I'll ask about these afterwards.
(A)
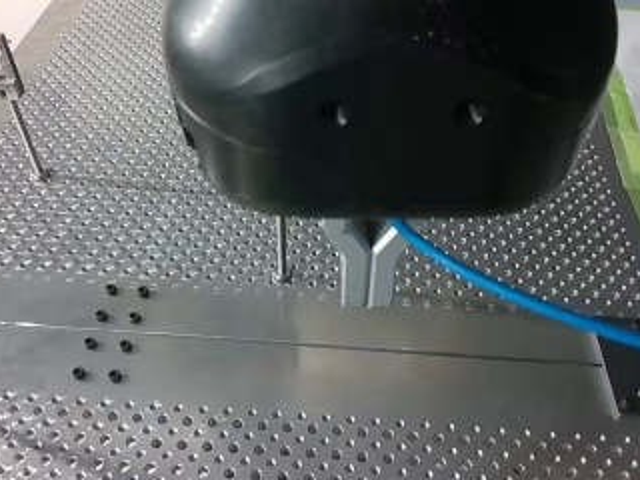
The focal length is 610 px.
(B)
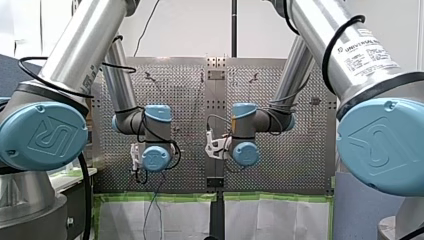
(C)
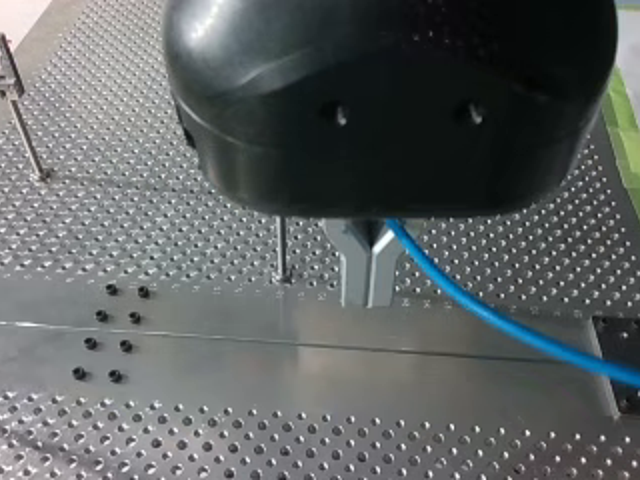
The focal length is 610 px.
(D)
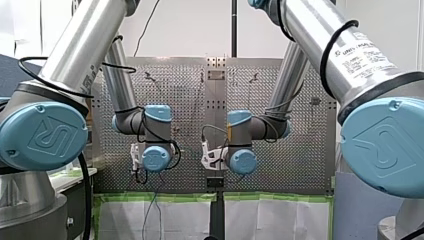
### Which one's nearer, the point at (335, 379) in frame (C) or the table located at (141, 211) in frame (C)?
The point at (335, 379) in frame (C)

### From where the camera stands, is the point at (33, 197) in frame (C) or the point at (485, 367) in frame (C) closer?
The point at (485, 367) in frame (C)

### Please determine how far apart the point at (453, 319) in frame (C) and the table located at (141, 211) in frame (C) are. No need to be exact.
34cm

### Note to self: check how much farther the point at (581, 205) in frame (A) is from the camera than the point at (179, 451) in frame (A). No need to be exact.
21cm

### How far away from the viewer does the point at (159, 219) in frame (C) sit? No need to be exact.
64cm

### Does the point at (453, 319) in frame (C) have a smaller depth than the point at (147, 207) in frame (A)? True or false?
True

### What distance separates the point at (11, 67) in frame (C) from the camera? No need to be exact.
58cm

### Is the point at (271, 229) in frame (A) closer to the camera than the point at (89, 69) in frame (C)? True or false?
True

